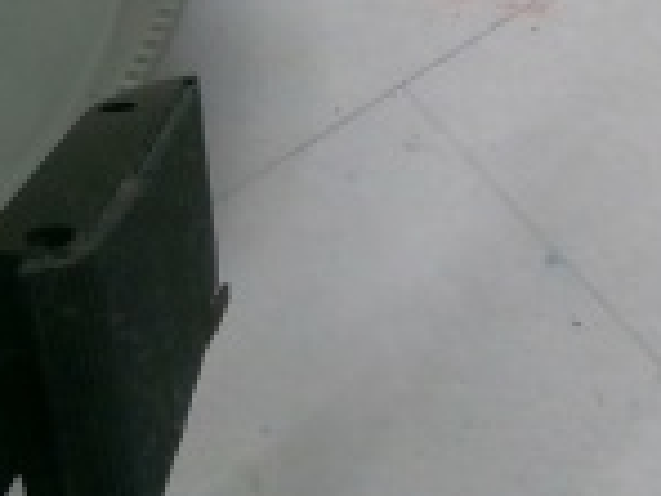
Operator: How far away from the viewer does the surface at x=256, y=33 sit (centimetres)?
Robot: It's 18 centimetres away.
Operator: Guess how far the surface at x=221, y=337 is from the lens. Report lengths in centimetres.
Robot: Approximately 16 centimetres.
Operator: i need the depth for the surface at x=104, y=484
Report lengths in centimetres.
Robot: 9 centimetres.
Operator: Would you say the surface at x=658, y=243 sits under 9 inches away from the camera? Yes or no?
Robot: Yes
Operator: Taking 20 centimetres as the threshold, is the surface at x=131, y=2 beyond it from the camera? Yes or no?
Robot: No
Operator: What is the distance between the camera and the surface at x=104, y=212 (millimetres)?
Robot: Depth: 84 millimetres.
